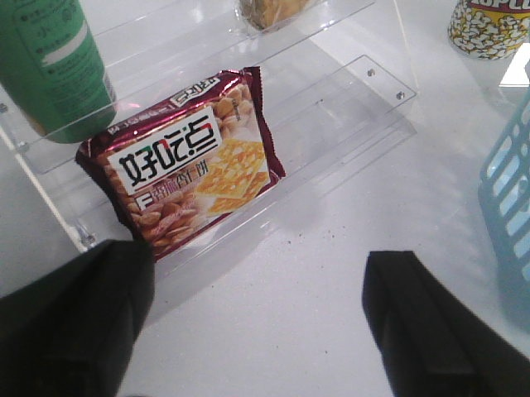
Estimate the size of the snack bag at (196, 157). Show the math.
Physical span ≈ 13.4 cm
Edge pixels: (113, 205), (263, 119)
Span in the image = sqrt((263 - 113)^2 + (205 - 119)^2) = 173 px
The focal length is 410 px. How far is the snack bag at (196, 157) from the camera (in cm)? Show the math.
Distance = focal length * physical span / span in the image = 410 * 13.4 / 173 = 31.8 cm
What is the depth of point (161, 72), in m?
0.483
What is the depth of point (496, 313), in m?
0.339
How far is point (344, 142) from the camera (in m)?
0.434
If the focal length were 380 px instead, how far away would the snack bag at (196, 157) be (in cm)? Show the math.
Distance = focal length * physical span / span in the image = 380 * 13.4 / 173 = 29.4 cm
